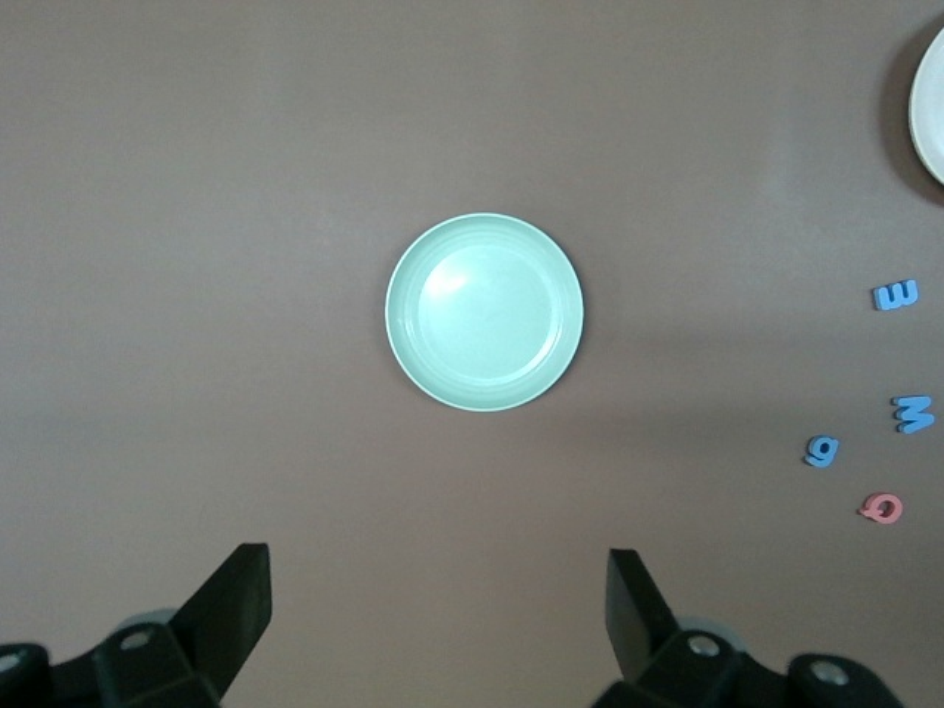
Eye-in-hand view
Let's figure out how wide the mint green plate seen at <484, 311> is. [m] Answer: Approx. 0.197 m.
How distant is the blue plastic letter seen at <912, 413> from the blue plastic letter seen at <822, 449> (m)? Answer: Approx. 0.094 m.
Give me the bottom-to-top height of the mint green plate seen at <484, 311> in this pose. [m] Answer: Approx. 0.021 m.
